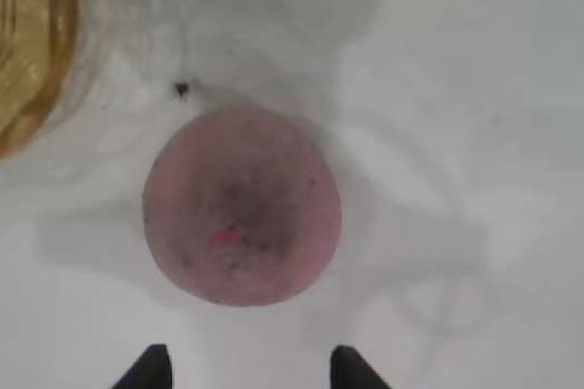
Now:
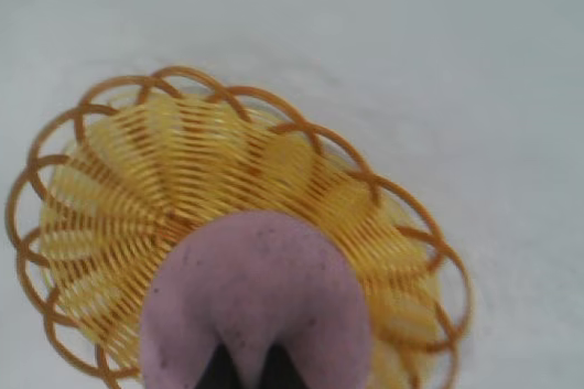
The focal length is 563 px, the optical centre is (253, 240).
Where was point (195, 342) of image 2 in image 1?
out of view
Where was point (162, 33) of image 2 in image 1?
out of view
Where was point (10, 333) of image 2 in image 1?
out of view
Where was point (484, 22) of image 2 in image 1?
out of view
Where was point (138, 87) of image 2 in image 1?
out of view
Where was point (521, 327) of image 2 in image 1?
out of view
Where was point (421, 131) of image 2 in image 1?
out of view
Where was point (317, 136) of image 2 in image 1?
out of view
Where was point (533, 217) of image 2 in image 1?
out of view
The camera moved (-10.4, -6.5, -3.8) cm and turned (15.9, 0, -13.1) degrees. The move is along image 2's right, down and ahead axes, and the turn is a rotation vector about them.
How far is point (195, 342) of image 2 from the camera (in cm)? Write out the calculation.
Same point in image 1: out of view, so can't triangulate
Depth by eye ≈ 12.2 cm
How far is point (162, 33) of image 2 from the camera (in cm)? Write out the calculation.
Same point in image 1: out of view, so can't triangulate
Depth by eye ≈ 24.7 cm
